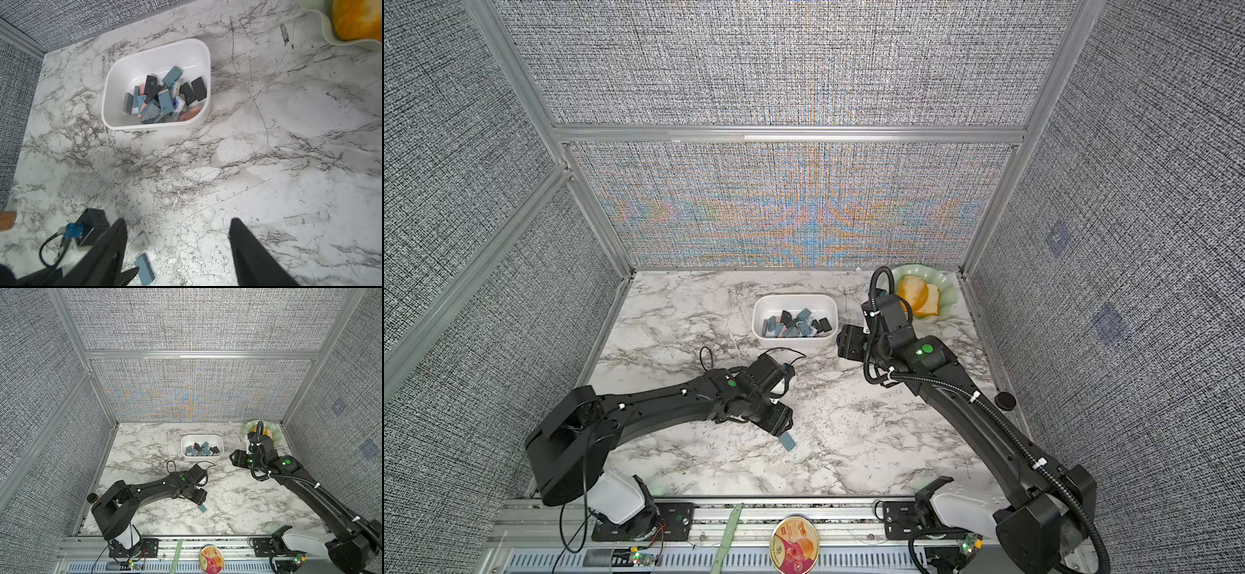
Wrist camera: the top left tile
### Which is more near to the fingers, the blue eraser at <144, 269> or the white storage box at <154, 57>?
blue eraser

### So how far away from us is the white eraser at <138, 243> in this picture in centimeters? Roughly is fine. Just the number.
33

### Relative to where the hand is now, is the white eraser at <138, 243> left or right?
left

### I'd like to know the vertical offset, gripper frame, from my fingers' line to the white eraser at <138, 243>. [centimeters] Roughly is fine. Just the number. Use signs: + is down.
24

